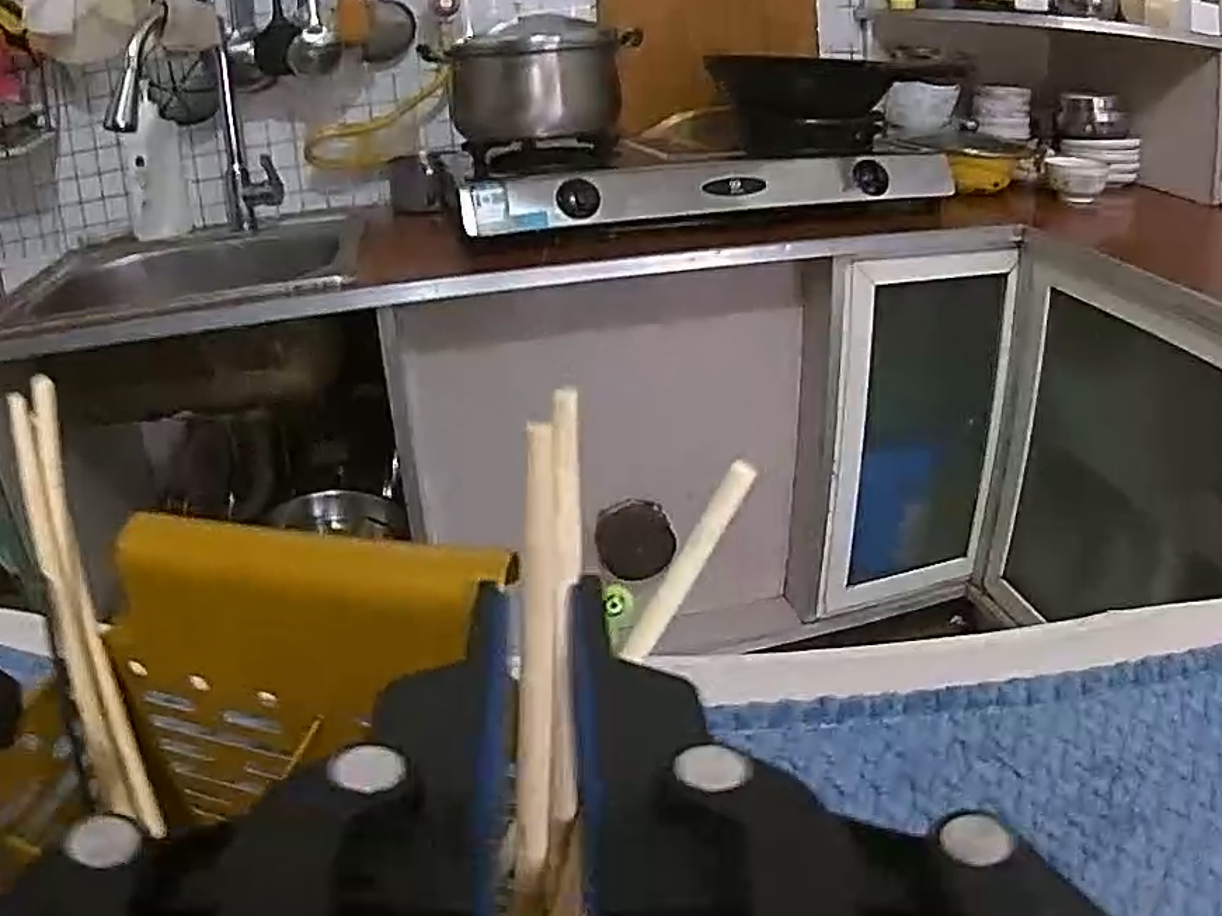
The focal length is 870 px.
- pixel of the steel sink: (194, 271)
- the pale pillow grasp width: Can't see any pale pillow.
